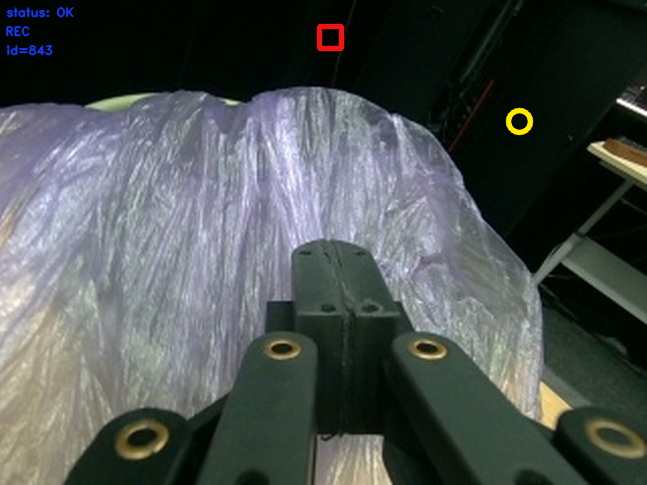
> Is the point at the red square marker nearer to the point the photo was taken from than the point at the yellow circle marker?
yes
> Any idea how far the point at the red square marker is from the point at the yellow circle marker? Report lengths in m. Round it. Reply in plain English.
Measured in 3D, the distance from the point at the red square marker to the point at the yellow circle marker is 0.8 m.
